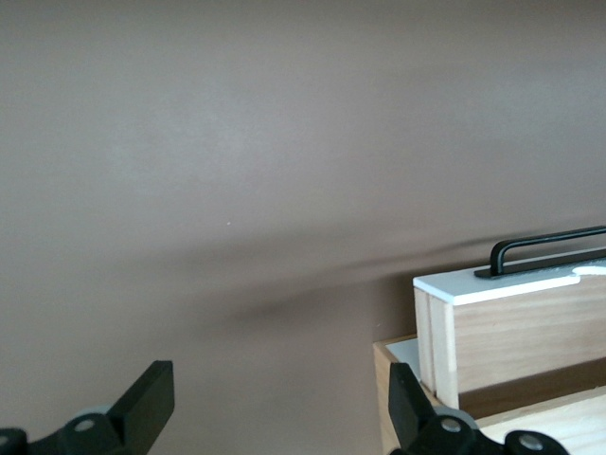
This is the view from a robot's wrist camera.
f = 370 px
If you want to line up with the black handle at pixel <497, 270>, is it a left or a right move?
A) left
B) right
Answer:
B
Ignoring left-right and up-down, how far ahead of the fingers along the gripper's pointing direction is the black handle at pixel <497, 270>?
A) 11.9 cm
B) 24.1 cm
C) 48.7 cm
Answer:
B
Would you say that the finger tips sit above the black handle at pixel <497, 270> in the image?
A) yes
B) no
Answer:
B
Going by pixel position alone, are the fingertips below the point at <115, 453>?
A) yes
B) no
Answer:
B
